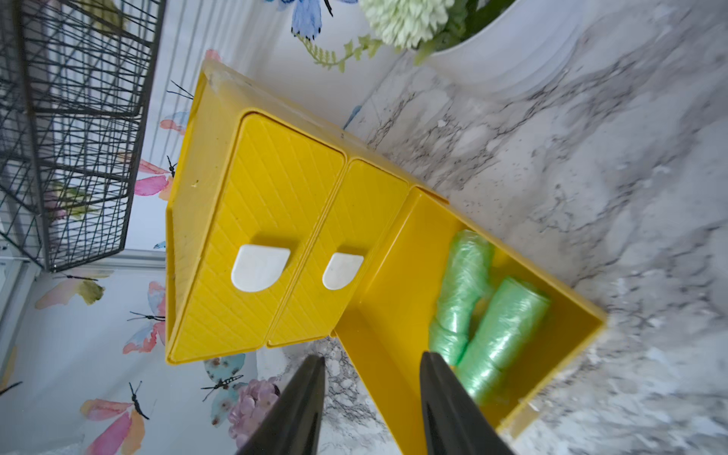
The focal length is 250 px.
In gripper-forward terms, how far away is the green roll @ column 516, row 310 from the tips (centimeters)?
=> About 8.5 cm
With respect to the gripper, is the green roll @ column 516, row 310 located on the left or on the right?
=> Right
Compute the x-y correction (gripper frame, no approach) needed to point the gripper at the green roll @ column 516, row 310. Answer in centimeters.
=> 11.3 cm to the right and 5.2 cm down
